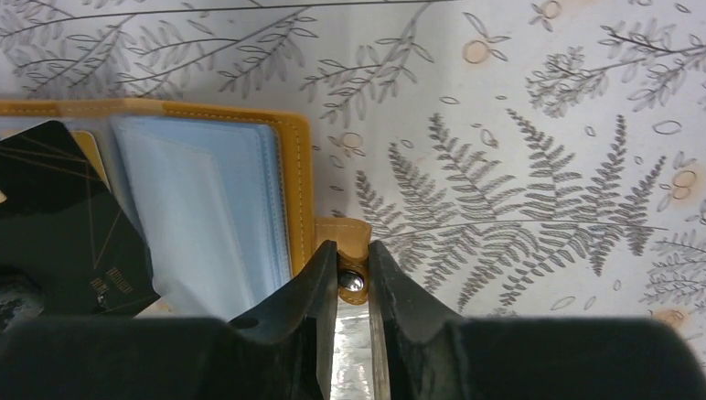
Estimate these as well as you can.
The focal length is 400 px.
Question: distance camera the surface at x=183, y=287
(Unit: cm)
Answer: Approximately 16.2 cm.

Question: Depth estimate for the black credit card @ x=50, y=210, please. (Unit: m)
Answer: Approximately 0.126 m.

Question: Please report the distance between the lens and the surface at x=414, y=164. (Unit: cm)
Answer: Approximately 16.2 cm.

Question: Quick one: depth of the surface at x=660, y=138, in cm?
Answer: Approximately 15.5 cm.

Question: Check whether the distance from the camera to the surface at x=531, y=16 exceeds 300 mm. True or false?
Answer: False.

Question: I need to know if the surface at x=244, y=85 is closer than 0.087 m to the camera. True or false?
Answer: False.

